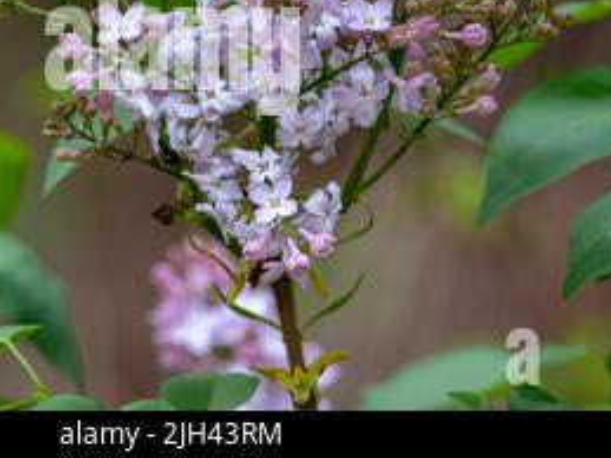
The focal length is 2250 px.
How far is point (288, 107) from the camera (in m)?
0.514
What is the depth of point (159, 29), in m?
0.507
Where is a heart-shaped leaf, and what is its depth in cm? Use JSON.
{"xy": [562, 133], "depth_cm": 62.0}
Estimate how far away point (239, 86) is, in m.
0.507
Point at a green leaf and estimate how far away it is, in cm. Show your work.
Location: (454, 376)
Opposite edges: (364, 397), (579, 348)
Apparent size = √((579 - 364)² + (397 - 348)²) = 221 px
Real size ≈ 6.7 cm
Distance from the camera = focal length · real size / apparent size = 2250 · 6.7 / 221 = 68.2 cm
